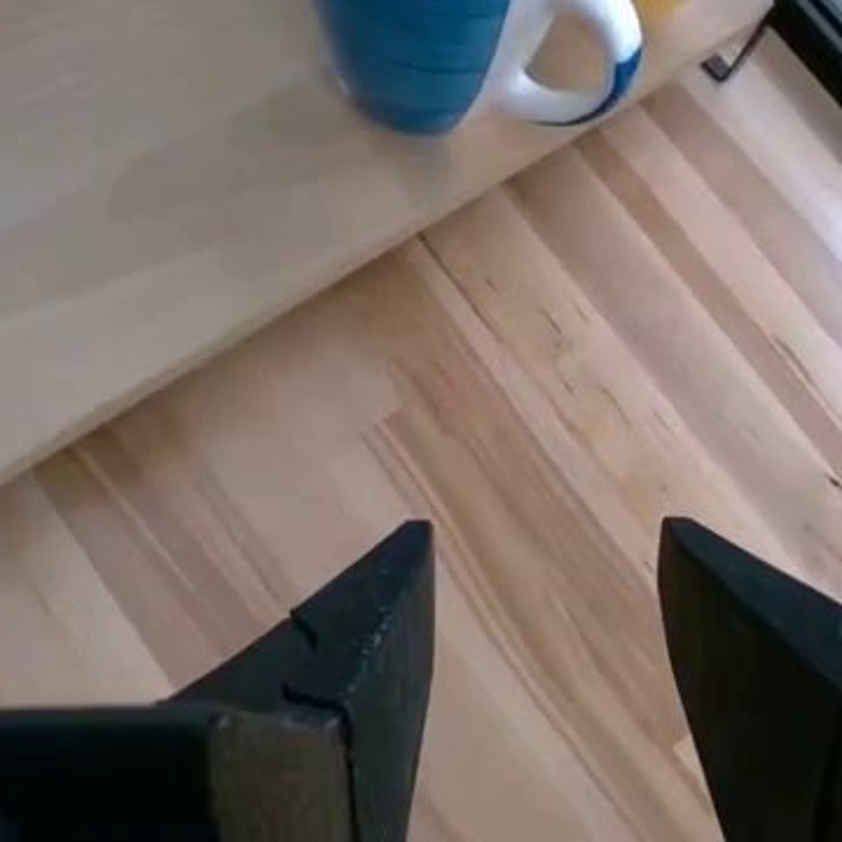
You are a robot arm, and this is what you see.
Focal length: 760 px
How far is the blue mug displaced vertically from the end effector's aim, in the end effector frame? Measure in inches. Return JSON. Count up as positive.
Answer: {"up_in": 3.1}
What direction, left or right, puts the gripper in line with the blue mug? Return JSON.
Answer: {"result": "left"}
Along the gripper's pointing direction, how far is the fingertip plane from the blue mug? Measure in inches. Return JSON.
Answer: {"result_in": 6.3}
